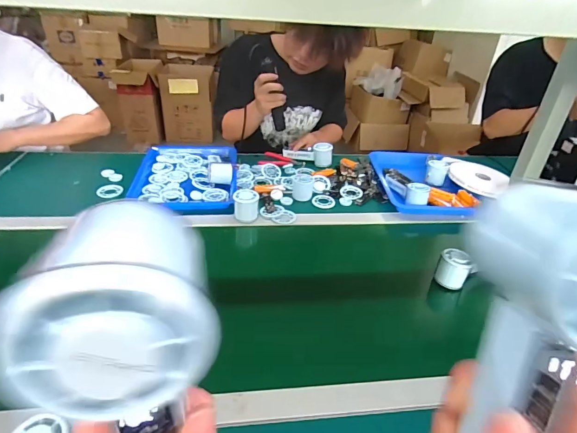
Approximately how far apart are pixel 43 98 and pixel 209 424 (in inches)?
48.73

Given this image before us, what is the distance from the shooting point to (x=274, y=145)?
128.3 cm

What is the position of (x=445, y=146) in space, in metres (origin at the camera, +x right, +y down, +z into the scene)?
(1.081, -0.477, 2.462)

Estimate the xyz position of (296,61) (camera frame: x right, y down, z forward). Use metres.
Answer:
(0.024, -0.446, 1.050)

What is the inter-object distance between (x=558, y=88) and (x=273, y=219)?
0.651 metres

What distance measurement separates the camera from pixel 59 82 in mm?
1076

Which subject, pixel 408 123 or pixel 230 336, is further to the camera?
pixel 408 123

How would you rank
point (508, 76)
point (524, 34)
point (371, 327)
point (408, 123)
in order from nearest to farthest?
point (371, 327) → point (508, 76) → point (524, 34) → point (408, 123)

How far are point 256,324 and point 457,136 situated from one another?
230.9 cm

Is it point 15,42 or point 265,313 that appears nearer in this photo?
point 265,313

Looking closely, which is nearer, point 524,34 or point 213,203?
point 213,203

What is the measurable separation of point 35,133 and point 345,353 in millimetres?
1051

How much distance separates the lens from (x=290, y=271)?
3.903ft

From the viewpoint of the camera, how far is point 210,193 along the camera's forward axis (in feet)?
2.946

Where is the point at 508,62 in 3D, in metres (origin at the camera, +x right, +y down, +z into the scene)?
(0.723, -0.506, 1.173)

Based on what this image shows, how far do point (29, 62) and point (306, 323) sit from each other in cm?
106.5

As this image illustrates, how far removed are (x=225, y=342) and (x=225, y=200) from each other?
400 mm

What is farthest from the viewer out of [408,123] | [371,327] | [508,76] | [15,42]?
[408,123]

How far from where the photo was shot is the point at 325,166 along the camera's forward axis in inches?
42.61

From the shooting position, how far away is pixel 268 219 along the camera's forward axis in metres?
0.834

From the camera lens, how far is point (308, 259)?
1185 mm

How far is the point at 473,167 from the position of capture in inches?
39.82

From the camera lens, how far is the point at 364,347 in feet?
1.806
